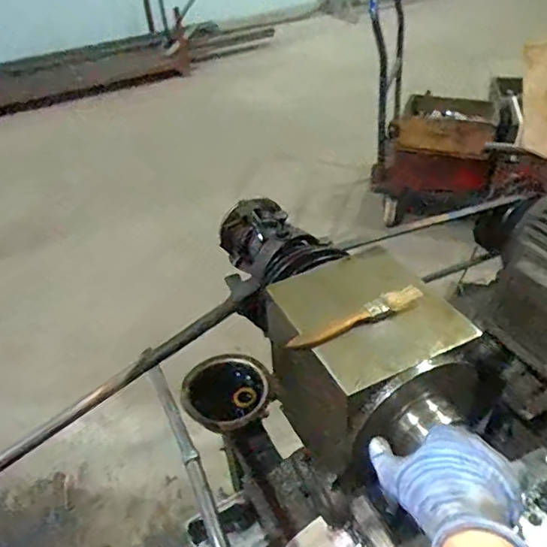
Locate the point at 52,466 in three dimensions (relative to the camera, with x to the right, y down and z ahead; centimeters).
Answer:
(-75.7, 66.2, 181.2)

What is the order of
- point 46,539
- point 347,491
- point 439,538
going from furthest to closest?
point 46,539
point 347,491
point 439,538

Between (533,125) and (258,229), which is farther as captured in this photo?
(533,125)

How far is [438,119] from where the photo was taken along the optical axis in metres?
2.269

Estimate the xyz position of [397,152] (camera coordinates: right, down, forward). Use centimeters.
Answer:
(54.3, -52.7, 231.3)

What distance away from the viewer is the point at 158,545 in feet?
4.667

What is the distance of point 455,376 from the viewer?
2.417 feet

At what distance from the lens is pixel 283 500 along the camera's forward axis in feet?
2.422

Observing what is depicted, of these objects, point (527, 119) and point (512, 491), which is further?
point (527, 119)

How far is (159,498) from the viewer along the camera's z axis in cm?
150.7

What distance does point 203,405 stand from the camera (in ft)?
2.592

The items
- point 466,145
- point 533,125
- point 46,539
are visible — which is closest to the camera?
point 533,125

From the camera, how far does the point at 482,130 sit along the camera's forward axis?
2.275 m

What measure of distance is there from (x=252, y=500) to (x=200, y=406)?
0.499ft

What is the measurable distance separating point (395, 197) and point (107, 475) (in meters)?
1.655

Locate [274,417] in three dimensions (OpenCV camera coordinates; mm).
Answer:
(2, 206, 757)

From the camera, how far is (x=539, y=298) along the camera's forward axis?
64.0 cm

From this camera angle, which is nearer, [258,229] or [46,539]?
[258,229]

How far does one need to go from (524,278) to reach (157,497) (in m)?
1.246

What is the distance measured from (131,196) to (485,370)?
0.758 m

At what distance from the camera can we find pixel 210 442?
1.487m

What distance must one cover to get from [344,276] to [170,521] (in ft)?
3.788

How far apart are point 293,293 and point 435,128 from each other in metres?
1.921
